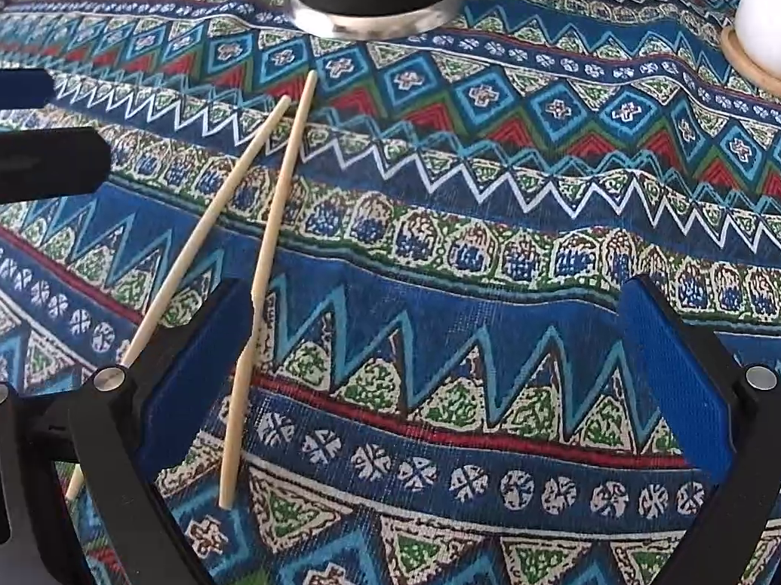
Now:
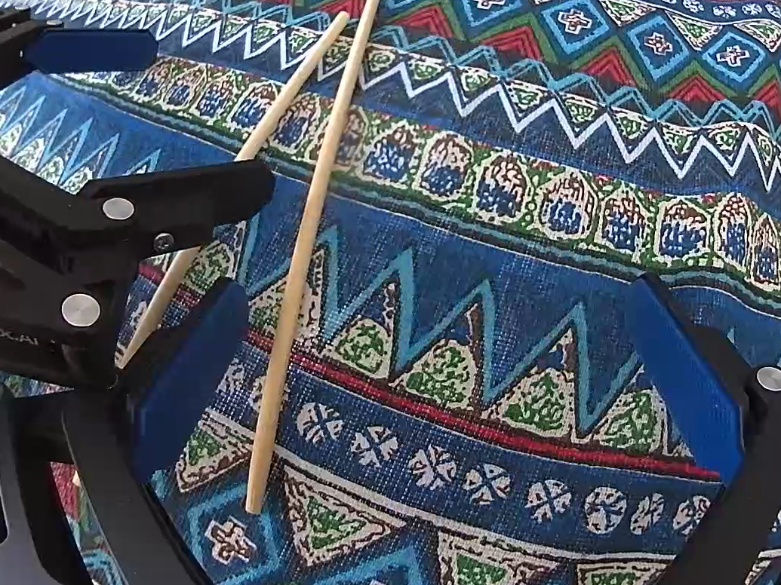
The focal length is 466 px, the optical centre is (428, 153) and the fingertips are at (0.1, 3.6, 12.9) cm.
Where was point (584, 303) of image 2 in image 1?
[487, 325]
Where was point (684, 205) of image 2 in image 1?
[576, 237]
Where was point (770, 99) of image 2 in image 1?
[659, 147]
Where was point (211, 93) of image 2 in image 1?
[176, 165]
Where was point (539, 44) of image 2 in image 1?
[451, 118]
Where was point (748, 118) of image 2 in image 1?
[635, 165]
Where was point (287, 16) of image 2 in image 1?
[238, 99]
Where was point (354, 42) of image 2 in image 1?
[295, 122]
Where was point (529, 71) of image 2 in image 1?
[442, 141]
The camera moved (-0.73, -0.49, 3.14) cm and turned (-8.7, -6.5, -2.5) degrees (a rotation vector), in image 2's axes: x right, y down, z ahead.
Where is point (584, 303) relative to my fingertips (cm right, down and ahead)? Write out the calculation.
Same point in image 1: (487, 325)
Lens distortion: too large to triangulate
Estimated depth ≈ 11.1 cm
Right of the camera ≈ 4.0 cm
Down from the camera ≈ 3.9 cm
From the fingertips = (right, down, depth) - fingertips = (4.0, 3.9, 11.1) - (0.1, 3.6, 12.9) = (3.9, 0.3, -1.8) cm
Is that point where the fingertips would close? maybe
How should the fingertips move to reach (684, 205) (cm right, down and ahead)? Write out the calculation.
Same point in image 1: (576, 237)
Lens distortion: too large to triangulate
Estimated depth ≈ 12.5 cm
Right of the camera ≈ 7.7 cm
Down from the camera ≈ 1.6 cm
From the fingertips = (right, down, depth) - fingertips = (7.7, 1.6, 12.5) - (0.1, 3.6, 12.9) = (7.6, -2.0, -0.4) cm
Is that point where the fingertips would close? no
